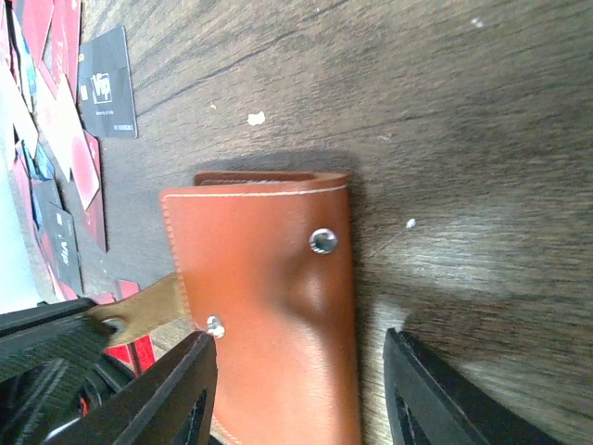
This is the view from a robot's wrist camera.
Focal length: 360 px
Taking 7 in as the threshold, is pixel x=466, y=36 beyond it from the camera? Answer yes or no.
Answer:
No
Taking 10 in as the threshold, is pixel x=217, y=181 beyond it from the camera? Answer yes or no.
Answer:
No
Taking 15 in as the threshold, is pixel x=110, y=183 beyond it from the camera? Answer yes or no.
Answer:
No
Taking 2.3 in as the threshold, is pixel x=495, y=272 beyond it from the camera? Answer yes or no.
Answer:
Yes
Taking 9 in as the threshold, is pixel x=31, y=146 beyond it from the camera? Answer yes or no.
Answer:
Yes
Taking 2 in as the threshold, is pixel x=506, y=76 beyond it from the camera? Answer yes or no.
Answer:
Yes
